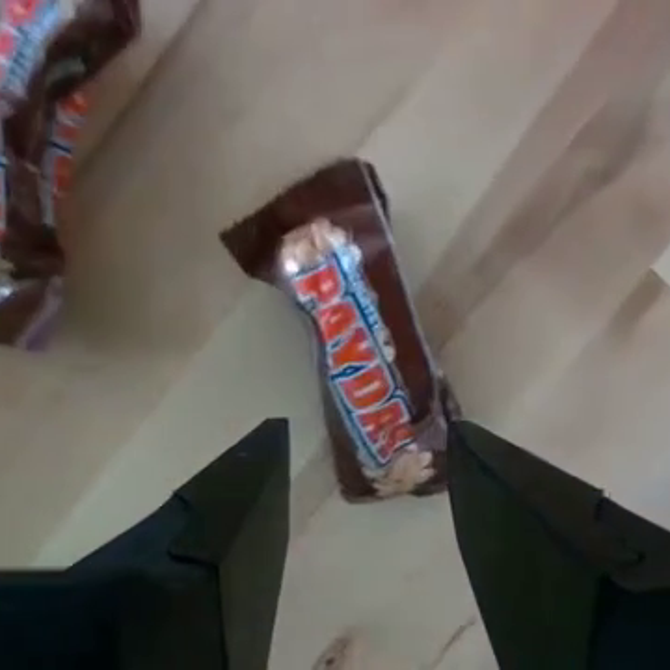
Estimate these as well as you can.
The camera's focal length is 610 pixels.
How far back from the lens is the dark brown bar at (x=348, y=317)?
=> 5.6 in
I'm trying to aim at the dark brown bar at (x=348, y=317) — tell me the sideways and up/down shift.
=> 0.1 in to the left, 0.5 in up
